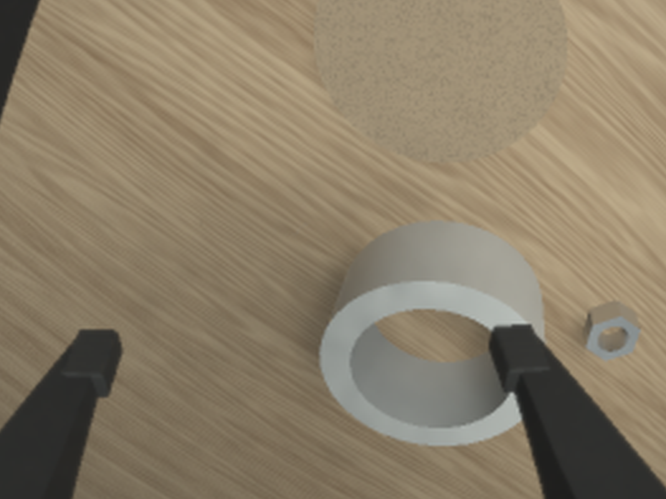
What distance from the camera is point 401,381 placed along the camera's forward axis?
30.7 cm

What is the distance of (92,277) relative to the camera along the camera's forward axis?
0.353 m

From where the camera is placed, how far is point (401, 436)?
0.959ft

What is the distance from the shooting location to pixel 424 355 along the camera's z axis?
0.323 metres

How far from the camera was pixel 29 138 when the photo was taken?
0.304 m
